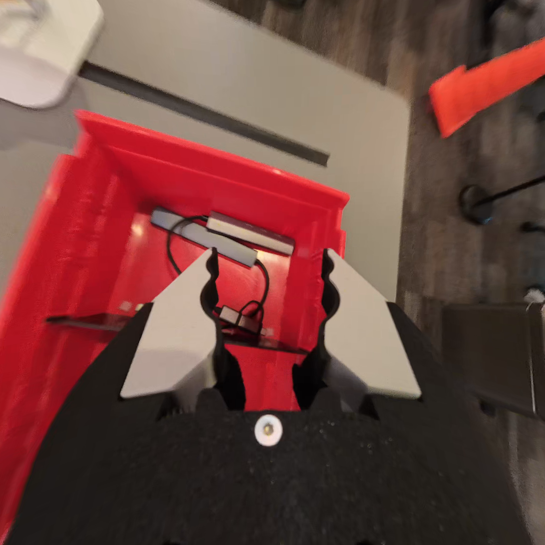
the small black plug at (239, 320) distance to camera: 9.7 inches
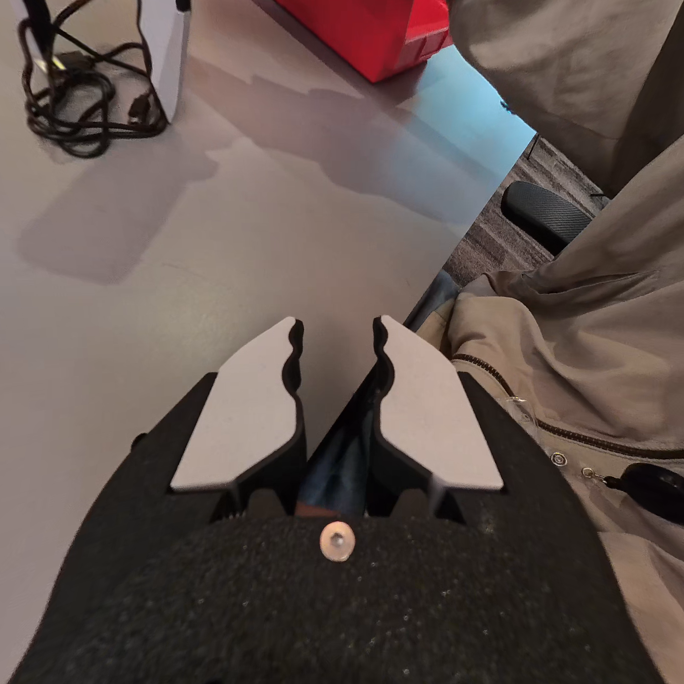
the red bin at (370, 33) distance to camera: 12.1 inches
